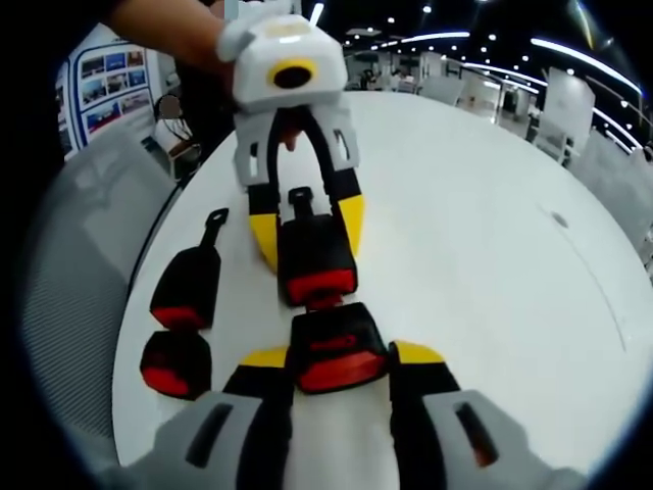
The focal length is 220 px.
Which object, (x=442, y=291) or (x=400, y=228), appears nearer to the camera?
(x=442, y=291)

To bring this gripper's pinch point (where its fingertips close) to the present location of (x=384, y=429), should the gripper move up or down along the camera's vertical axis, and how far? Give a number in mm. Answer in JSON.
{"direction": "down", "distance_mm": 37}

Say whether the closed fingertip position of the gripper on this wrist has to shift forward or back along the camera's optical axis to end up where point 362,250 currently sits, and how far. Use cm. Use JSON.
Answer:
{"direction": "forward", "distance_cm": 5.4}

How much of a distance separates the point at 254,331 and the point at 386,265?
11.0 centimetres

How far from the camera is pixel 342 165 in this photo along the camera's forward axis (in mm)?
150

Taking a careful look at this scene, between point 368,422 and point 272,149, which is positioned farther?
point 272,149

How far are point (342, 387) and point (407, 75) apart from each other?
589.5 centimetres

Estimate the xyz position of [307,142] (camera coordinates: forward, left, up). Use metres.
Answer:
(0.389, 0.052, 0.215)

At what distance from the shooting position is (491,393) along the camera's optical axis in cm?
8.8

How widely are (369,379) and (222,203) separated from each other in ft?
0.84

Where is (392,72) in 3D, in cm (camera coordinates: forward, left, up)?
(377.9, -142.6, 432.7)

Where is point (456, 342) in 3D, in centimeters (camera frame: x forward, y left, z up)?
(11.8, -8.2, -6.1)

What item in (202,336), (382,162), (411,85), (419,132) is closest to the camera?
(202,336)

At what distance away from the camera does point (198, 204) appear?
0.26 m

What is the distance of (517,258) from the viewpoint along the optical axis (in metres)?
0.16

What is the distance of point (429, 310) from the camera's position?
0.14 meters

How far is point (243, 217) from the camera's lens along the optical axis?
22.3 centimetres

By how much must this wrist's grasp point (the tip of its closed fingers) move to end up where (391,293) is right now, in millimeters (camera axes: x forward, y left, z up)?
(24, -37, 31)

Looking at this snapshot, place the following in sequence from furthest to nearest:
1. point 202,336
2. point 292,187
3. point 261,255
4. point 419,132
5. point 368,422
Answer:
point 419,132 → point 292,187 → point 261,255 → point 202,336 → point 368,422

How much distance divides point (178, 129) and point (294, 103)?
1.40 metres

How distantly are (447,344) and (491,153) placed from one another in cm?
48.4

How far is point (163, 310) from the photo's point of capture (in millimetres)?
111

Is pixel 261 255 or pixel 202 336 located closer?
pixel 202 336

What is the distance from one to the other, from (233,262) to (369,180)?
18.9 cm

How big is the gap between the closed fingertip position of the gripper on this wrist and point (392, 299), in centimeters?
5.1

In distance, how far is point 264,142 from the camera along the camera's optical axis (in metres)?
0.14

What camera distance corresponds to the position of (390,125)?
1.558 feet
